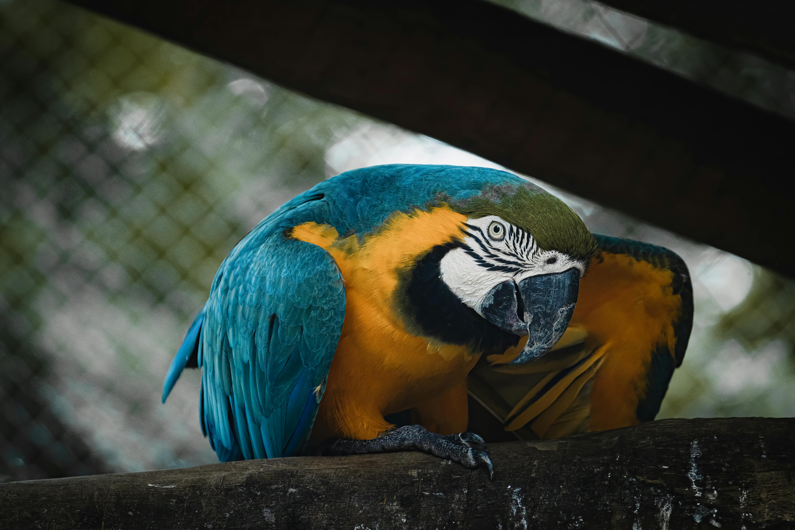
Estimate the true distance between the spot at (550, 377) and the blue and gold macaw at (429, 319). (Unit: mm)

180 mm

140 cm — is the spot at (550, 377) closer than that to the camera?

yes

